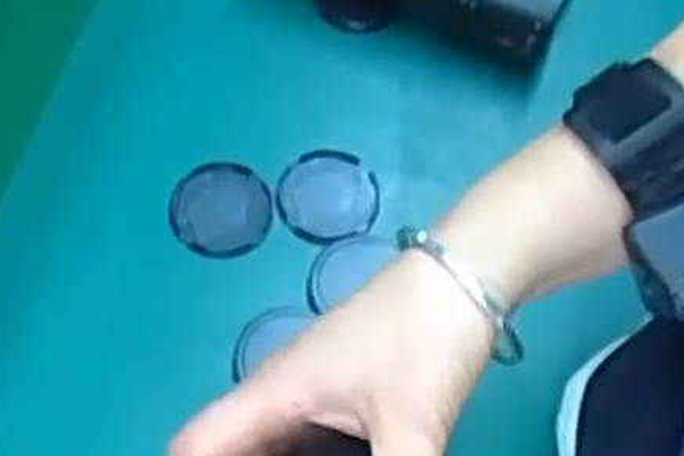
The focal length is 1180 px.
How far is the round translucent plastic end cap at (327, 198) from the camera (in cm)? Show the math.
Edges: (275, 197), (380, 197)
Actual size ≈ 5.2 cm
Size in pixels = 380 - 275 = 105 px
Depth = focal length · actual size / size in pixels = 1180 · 5.2 / 105 = 58.4 cm
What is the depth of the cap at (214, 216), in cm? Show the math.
Edges: (167, 211), (274, 211)
Actual size ≈ 5.2 cm
Size in pixels = 274 - 167 = 107 px
Depth = focal length · actual size / size in pixels = 1180 · 5.2 / 107 = 57.3 cm
